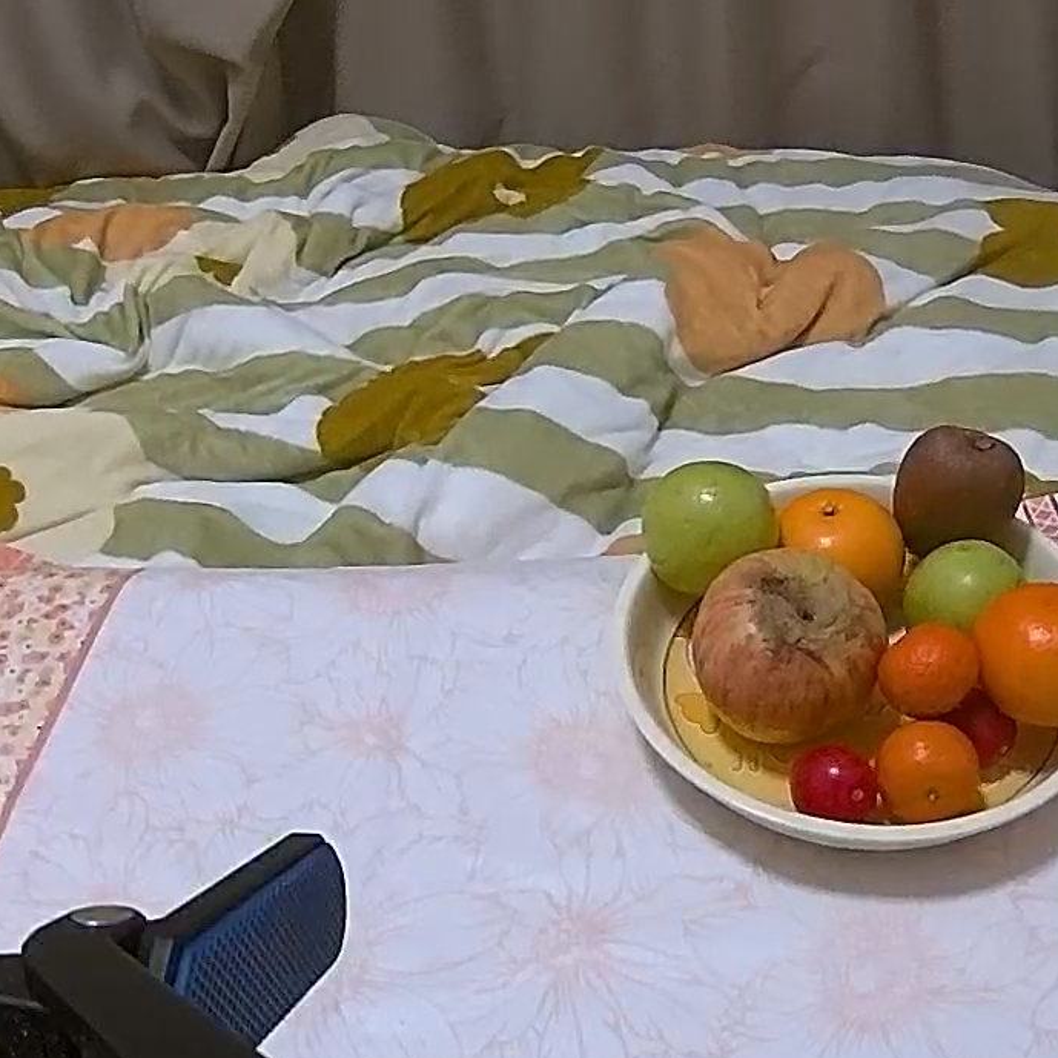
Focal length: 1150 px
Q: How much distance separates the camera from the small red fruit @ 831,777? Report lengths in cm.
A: 39.1 centimetres
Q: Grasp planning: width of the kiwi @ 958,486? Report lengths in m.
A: 0.056 metres
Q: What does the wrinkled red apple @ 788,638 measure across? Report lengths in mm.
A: 71 millimetres
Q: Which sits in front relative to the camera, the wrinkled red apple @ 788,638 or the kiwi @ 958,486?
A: the wrinkled red apple
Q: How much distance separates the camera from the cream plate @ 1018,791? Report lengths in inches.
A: 16.1 inches
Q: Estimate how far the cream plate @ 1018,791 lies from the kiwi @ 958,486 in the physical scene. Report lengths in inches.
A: 5.0 inches
